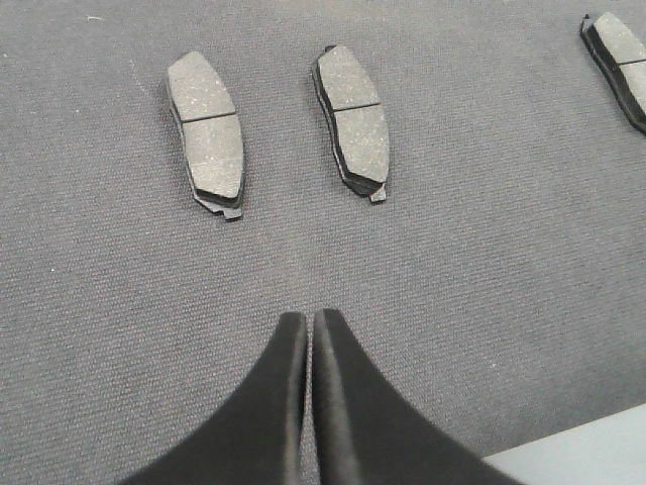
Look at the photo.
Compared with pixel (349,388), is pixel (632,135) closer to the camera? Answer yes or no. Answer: No.
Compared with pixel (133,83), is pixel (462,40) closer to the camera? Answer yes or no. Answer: No.
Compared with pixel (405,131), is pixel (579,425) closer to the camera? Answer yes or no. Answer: Yes.
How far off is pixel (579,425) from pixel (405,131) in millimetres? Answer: Around 197 millimeters.
